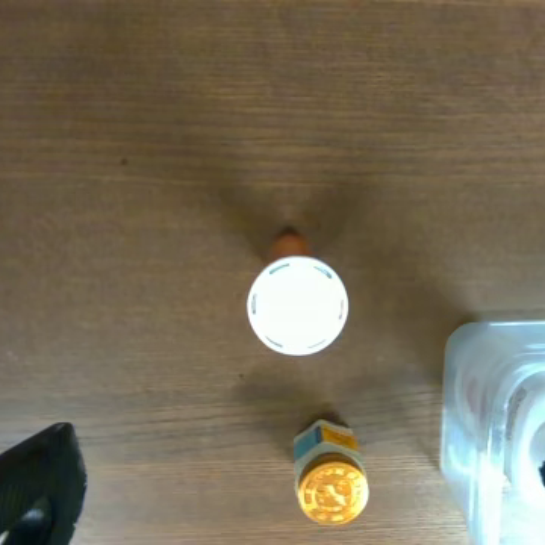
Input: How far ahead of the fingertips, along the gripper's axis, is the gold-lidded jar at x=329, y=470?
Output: 12.4 cm
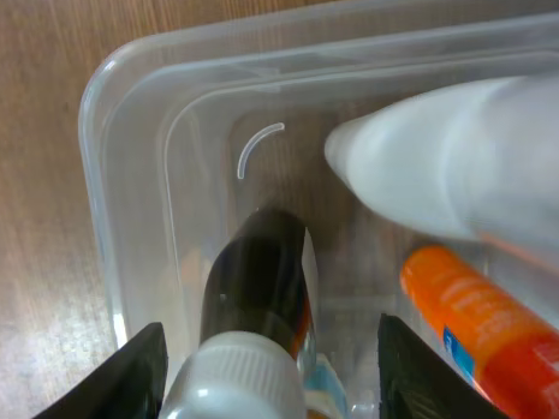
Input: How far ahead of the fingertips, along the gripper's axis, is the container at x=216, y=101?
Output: 10.8 cm
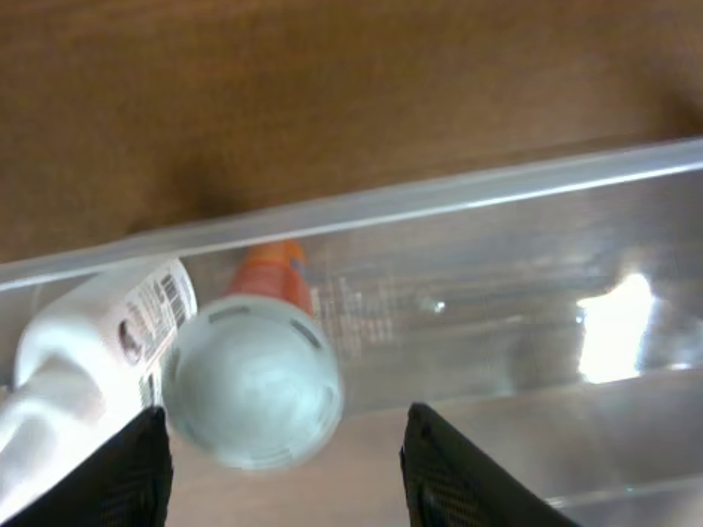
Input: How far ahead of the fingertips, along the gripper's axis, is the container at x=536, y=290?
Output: 13.1 cm
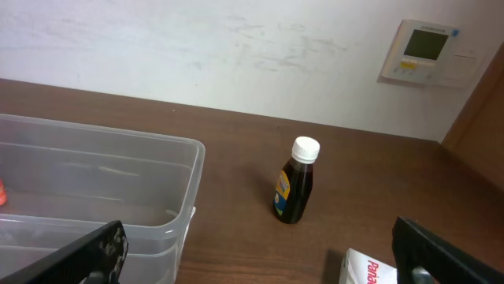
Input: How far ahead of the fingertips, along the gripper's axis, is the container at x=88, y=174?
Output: 18.0 cm
